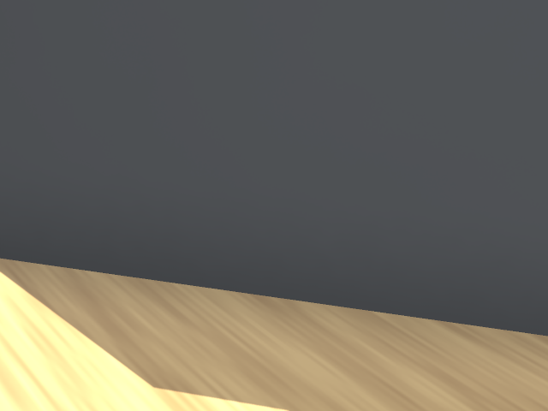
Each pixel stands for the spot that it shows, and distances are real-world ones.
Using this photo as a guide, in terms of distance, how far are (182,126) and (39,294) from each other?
76 mm

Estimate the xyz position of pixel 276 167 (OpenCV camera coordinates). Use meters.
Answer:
(0.001, -0.013, 0.359)

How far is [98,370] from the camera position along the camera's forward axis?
1.040ft

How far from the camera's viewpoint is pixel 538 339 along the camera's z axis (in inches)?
13.62

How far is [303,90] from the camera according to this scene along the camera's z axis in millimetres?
349

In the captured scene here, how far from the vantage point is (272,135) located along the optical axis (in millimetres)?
357

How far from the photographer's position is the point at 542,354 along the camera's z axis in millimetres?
335

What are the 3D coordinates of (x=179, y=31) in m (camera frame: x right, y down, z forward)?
(-0.031, -0.058, 0.356)

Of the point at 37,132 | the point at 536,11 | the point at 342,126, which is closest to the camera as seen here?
the point at 536,11

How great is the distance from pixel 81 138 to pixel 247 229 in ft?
0.221

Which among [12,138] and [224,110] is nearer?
[224,110]

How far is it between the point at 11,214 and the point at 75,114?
49 mm

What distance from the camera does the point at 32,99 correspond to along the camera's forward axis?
379 millimetres

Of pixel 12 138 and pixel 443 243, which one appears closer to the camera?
pixel 443 243

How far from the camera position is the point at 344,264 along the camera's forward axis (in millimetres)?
362

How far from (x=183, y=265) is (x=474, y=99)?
0.389 feet

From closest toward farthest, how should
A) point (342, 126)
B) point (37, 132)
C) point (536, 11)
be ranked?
1. point (536, 11)
2. point (342, 126)
3. point (37, 132)

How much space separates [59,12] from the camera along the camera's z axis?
1.202 feet

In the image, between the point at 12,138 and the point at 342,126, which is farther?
the point at 12,138

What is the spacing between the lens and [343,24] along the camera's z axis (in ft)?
1.111

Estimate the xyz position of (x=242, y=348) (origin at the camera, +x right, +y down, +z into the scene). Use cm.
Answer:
(-1.0, 4.5, 33.3)

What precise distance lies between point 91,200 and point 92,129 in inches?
1.04

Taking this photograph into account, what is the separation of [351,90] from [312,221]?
1.85 inches
